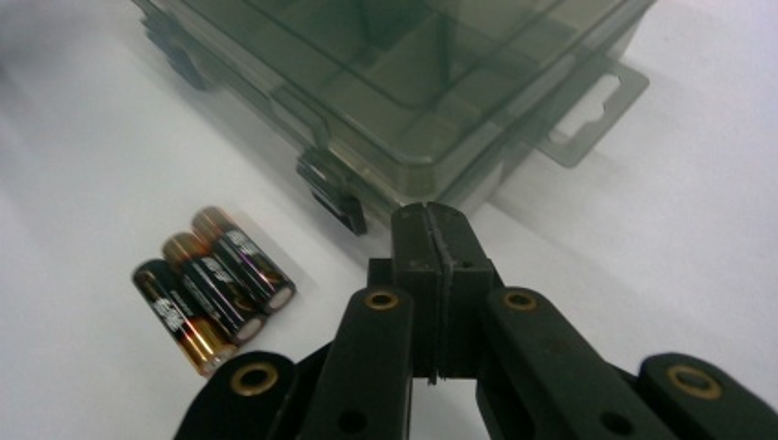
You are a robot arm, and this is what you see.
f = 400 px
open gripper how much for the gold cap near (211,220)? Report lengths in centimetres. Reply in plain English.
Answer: Best guess: 1.3 cm.
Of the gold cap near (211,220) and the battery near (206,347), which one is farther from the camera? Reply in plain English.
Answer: Farther: the gold cap
